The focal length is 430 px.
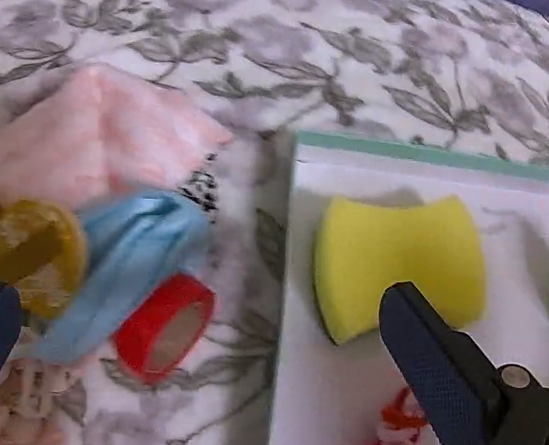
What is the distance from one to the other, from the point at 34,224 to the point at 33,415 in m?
0.09

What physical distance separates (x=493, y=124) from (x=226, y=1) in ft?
0.81

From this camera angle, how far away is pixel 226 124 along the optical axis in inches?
10.92

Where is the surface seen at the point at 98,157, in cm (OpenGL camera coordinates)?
(-8.2, 3.0, -19.0)

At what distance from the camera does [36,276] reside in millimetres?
156

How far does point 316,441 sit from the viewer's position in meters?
0.21

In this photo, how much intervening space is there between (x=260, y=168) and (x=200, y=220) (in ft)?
0.30

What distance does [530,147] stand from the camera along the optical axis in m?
0.32

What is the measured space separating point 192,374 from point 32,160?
13.5 centimetres

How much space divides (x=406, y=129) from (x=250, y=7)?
16.5 cm

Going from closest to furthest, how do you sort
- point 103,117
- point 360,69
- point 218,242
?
1. point 103,117
2. point 218,242
3. point 360,69

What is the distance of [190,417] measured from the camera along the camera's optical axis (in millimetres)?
205

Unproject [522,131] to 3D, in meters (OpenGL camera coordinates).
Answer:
(0.217, 0.068, -0.323)

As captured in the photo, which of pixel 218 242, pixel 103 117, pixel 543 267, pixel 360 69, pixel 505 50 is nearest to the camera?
pixel 103 117

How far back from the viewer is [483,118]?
32.0cm

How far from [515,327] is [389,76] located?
20.8 cm

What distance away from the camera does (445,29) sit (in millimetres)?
353

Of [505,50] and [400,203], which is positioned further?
[505,50]

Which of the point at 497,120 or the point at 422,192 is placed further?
the point at 497,120

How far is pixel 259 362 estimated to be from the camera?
0.730 ft

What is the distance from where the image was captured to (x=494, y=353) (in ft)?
0.79

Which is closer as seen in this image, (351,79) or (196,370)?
(196,370)

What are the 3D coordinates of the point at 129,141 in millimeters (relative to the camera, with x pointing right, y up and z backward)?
(-70, 39, -199)
